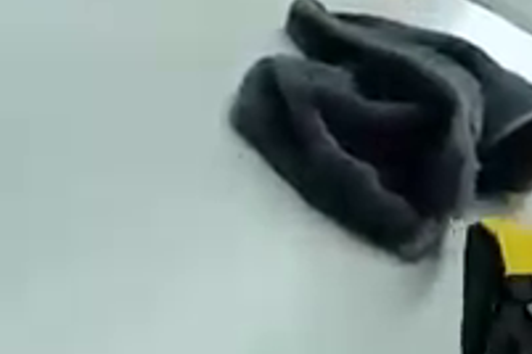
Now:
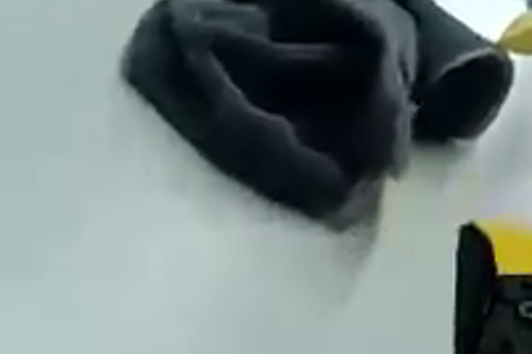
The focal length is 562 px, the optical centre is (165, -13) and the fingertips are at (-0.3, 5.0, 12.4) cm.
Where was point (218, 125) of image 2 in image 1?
[314, 171]
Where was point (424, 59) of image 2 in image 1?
[490, 119]
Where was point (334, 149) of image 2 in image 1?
[409, 192]
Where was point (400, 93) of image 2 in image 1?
[467, 146]
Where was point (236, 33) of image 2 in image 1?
[334, 91]
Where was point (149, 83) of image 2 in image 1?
[256, 133]
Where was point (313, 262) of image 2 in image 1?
[385, 291]
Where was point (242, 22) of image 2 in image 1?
[335, 81]
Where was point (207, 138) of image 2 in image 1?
[307, 183]
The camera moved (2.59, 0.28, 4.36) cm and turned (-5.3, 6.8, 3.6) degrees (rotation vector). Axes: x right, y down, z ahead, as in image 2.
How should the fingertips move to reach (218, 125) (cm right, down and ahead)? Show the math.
In image 1: (314, 171)
Lens distortion: too large to triangulate
Depth ≈ 25.0 cm
Right of the camera ≈ 2.4 cm
Down from the camera ≈ 6.3 cm
Offset = (right, down, depth) − fingertips = (2.4, 6.3, 25.0) − (-0.3, 5.0, 12.4) = (2.7, 1.3, 12.6) cm
Between the fingers? no
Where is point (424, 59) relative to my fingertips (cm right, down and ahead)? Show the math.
In image 1: (490, 119)
Lens distortion: too large to triangulate
Depth ≈ 32.5 cm
Right of the camera ≈ 16.3 cm
Down from the camera ≈ 4.5 cm
Offset = (right, down, depth) − fingertips = (16.3, 4.5, 32.5) − (-0.3, 5.0, 12.4) = (16.6, -0.5, 20.1) cm
Between the fingers? no
